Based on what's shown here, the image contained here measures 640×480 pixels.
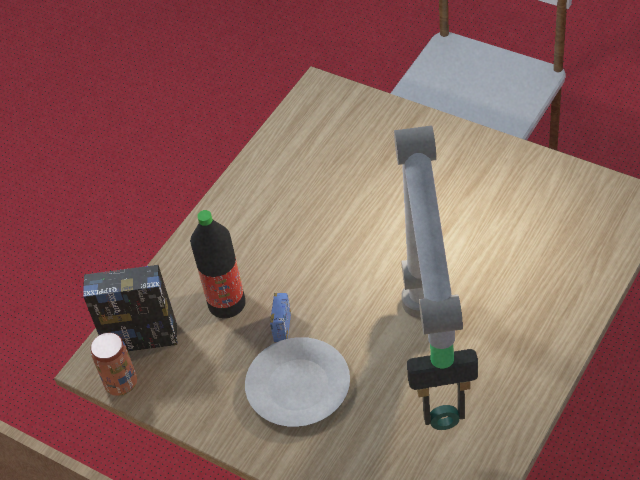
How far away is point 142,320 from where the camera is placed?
9.229 feet

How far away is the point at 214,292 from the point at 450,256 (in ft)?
1.824

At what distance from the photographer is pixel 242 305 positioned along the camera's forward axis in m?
2.932

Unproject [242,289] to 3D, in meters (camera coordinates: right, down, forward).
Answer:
(-0.175, 0.112, 2.914)

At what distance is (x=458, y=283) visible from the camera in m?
2.928

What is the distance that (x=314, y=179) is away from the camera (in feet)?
10.410

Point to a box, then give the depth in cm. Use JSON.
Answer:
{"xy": [280, 317], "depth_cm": 282.2}

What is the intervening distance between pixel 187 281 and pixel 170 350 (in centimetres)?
19.5

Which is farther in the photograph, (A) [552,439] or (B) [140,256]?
(B) [140,256]

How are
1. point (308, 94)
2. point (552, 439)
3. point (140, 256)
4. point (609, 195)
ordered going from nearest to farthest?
1. point (609, 195)
2. point (308, 94)
3. point (552, 439)
4. point (140, 256)

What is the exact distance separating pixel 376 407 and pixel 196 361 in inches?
16.61

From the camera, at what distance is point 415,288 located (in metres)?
2.809

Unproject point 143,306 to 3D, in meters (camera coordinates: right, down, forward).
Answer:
(-0.381, 0.143, 2.775)

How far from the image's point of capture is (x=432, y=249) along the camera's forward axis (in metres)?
2.338

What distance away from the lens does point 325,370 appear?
2.807 m

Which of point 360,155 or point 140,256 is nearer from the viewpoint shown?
point 360,155

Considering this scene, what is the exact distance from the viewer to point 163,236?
4.193 metres

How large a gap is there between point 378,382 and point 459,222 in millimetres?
481
